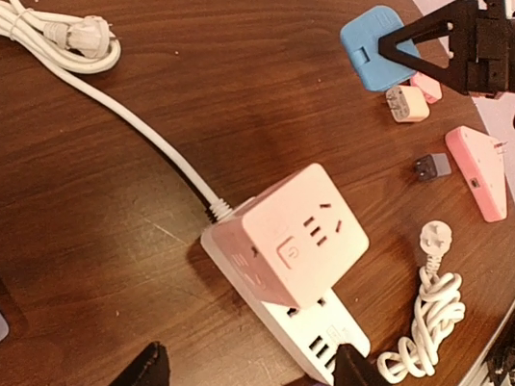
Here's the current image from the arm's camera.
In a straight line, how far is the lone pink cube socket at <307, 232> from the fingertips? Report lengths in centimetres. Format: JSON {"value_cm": 8}
